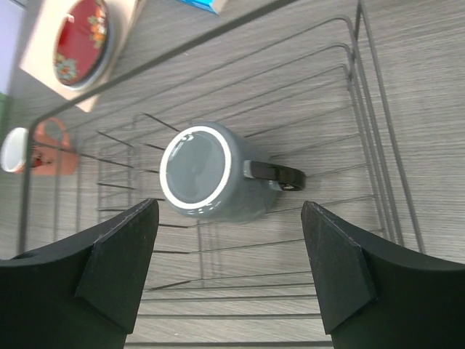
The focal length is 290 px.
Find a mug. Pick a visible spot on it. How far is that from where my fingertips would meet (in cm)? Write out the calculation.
Where the fingertips would meet: pixel (228, 208), depth ≈ 14.9 cm
Mug: pixel (216, 177), depth ≈ 22.6 cm
Forward = object depth - fingertip depth = 22.6 - 14.9 = 7.7 cm
Right of the fingertips ≈ -1.0 cm
Down from the fingertips ≈ -1.5 cm
Distance = √(forward² + right² + down²) = √(7.7² + (-1.0)² + (-1.5)²) = 7.9 cm
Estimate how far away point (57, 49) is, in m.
0.517
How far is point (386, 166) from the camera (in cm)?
26.9
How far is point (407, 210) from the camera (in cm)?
25.8
